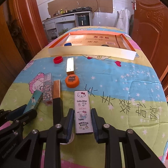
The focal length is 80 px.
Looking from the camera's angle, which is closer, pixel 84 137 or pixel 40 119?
pixel 84 137

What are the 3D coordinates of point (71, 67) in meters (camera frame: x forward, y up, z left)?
(0.181, 0.037, 0.028)

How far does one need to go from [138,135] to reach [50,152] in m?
0.134

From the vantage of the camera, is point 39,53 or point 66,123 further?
point 39,53

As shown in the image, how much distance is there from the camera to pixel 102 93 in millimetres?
150

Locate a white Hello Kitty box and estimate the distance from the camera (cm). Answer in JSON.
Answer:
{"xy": [83, 111], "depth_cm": 11.6}

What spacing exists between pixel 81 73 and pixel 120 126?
0.139m

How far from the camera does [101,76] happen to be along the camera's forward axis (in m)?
0.179

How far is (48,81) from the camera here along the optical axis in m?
0.163

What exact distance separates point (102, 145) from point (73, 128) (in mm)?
54

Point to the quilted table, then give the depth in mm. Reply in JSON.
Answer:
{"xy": [128, 80], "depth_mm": 165}

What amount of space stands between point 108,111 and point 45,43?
47.6 centimetres

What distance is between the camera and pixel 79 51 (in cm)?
24.0

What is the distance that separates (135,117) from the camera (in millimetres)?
111

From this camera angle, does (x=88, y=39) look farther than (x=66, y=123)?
Yes

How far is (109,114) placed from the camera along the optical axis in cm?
12.2

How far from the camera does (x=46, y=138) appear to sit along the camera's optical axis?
58 millimetres

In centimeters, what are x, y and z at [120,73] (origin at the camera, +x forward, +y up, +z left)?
(17.9, 2.6, -8.9)

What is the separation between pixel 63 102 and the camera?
0.477 feet
